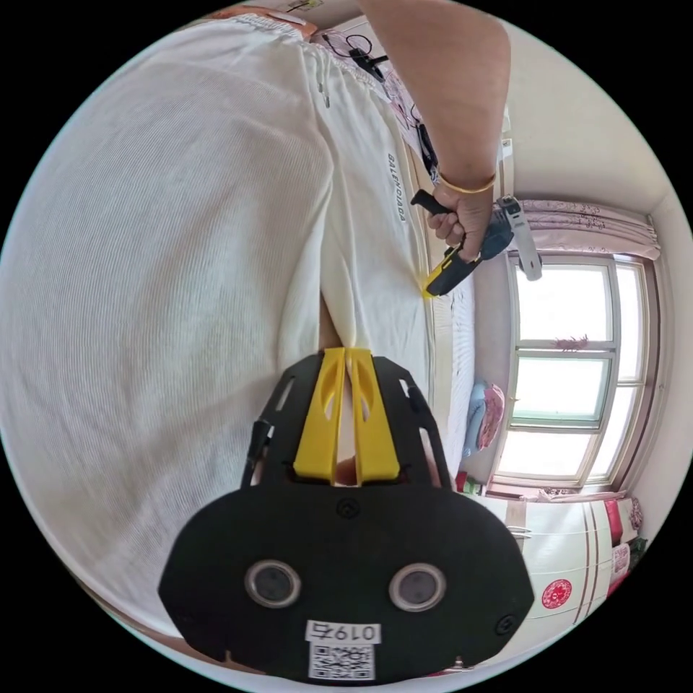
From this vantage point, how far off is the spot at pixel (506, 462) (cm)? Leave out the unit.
219.7

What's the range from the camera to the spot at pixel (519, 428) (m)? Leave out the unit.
2.052

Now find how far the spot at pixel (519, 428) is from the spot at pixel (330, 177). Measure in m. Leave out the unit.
3.236

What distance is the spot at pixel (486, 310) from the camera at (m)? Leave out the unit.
2.040

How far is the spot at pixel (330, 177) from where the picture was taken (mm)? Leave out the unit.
156

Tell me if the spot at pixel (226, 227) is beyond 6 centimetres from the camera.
yes

